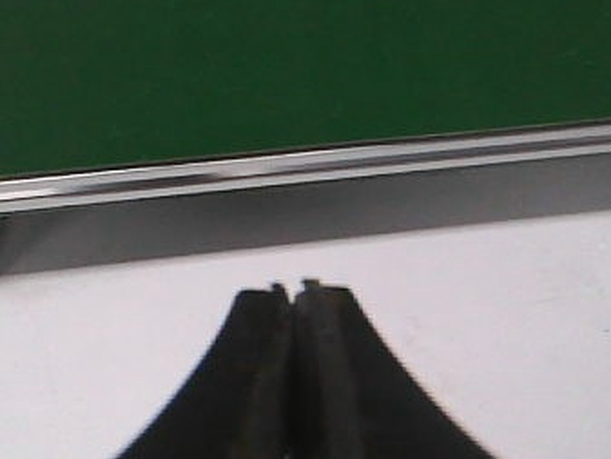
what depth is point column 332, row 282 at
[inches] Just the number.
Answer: 16.1
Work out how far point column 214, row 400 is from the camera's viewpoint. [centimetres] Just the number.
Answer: 9.0
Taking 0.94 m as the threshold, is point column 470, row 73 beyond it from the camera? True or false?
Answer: false
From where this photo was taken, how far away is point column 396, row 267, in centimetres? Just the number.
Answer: 41.5
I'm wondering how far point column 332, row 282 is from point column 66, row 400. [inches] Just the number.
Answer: 4.9
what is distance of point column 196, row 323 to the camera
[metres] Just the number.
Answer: 0.391
